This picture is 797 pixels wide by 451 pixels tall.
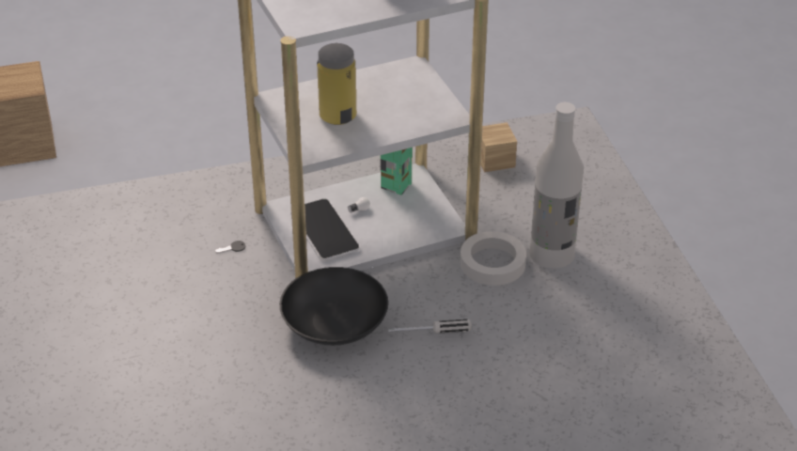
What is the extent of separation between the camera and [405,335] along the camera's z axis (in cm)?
226.5

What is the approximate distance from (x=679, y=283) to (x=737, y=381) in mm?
231

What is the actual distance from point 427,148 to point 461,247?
0.248m

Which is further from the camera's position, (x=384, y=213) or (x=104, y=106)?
(x=104, y=106)

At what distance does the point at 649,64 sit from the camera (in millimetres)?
4222

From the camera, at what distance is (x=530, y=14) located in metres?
4.434

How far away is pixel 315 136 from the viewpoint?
88.78 inches

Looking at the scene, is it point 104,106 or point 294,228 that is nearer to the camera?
point 294,228

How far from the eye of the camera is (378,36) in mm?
4339

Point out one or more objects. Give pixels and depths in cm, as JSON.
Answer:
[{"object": "bottle", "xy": [557, 195], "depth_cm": 228.8}, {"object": "phone", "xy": [328, 231], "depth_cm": 242.2}]

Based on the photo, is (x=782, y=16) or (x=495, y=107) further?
(x=782, y=16)

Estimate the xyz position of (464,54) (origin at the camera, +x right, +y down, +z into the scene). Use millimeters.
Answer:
(197, -511, 4264)

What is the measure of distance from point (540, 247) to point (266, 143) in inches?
66.37

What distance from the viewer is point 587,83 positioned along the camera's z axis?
13.606ft

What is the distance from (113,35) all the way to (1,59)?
33.8 cm

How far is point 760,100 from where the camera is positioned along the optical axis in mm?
4083

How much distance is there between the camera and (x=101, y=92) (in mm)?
4109

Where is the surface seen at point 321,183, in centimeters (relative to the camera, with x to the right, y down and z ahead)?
(-13.7, -7.5, 256.2)
